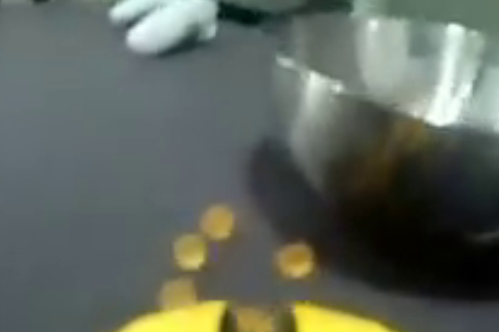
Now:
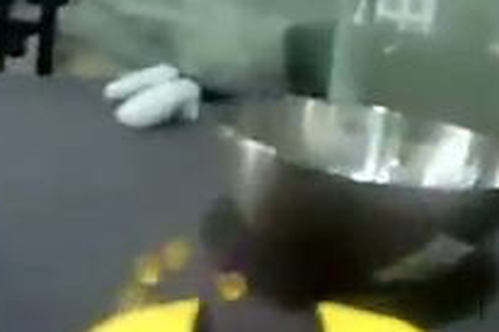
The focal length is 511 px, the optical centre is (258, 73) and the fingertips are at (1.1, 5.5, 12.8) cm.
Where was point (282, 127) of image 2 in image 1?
[340, 52]
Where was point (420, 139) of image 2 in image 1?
[495, 62]
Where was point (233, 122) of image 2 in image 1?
[289, 50]
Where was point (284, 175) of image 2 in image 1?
[359, 116]
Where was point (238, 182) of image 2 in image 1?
[295, 123]
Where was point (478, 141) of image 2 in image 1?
out of view
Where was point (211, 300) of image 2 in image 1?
[253, 292]
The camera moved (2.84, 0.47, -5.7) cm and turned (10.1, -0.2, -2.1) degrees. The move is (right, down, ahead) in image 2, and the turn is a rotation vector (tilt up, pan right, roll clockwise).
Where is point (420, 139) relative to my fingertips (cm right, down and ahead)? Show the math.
Same point in image 1: (495, 62)
Lens distortion: too large to triangulate
Depth by eye ≈ 37.2 cm
Right of the camera ≈ 12.3 cm
Down from the camera ≈ 5.0 cm
Offset = (right, down, depth) - fingertips = (12.3, 5.0, 37.2) - (1.1, 5.5, 12.8) = (11.2, -0.5, 24.4) cm
Would closing now pinch that exact spot? no
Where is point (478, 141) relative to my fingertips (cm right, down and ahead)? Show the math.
Same point in image 1: out of view, so can't triangulate
Depth by eye ≈ 34.4 cm
Right of the camera ≈ 15.9 cm
Down from the camera ≈ 4.9 cm
Offset = (right, down, depth) - fingertips = (15.9, 4.9, 34.4) - (1.1, 5.5, 12.8) = (14.8, -0.6, 21.6) cm
Would closing now pinch that exact spot? no
